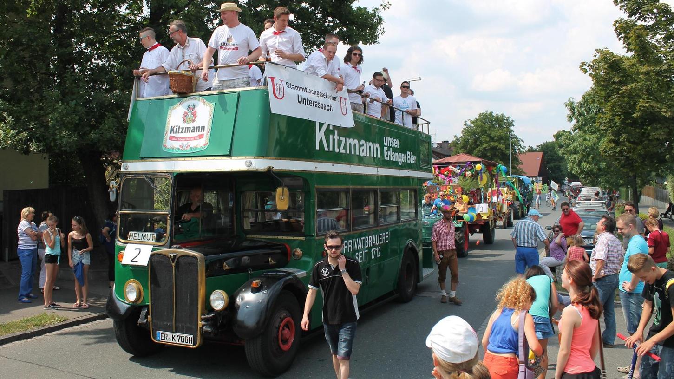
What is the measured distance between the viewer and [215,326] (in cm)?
578

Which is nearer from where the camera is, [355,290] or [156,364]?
[355,290]

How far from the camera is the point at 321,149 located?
720cm

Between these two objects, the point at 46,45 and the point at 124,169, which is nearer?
the point at 124,169

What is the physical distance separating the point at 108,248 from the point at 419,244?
6.08 m

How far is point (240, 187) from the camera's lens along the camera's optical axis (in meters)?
7.36

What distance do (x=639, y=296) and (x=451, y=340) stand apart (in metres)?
4.51

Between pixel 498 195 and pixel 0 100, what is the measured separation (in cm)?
1803

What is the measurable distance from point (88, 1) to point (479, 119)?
57944 mm

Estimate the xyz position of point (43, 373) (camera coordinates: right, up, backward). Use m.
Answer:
(-3.42, -2.15, -6.14)

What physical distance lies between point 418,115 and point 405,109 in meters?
0.33

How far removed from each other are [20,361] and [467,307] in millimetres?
6992

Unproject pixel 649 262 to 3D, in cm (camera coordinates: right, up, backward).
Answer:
(284, -67, -479)

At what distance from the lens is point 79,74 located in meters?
10.6

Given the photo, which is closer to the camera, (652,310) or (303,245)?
(652,310)

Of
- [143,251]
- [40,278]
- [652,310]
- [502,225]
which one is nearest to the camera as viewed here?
[652,310]

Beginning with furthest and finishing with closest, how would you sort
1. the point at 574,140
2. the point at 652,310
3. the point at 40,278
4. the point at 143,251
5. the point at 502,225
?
the point at 574,140 → the point at 502,225 → the point at 40,278 → the point at 143,251 → the point at 652,310

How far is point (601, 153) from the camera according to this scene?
15.5 m

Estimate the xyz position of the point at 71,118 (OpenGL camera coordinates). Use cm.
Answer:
(-476, 128, -944)

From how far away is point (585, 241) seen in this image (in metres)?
13.5

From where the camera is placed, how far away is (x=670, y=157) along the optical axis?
13383 millimetres

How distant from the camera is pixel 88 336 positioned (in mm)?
7789

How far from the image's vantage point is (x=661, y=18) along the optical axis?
13844 mm
